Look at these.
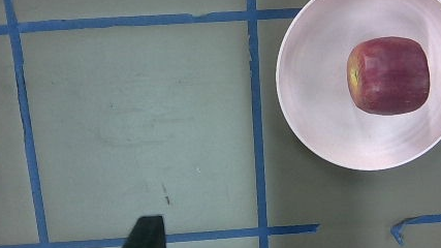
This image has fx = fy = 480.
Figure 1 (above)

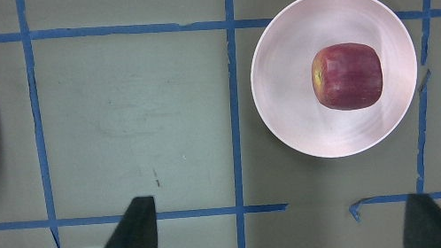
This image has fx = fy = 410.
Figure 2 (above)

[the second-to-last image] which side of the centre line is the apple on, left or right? right
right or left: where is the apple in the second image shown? right
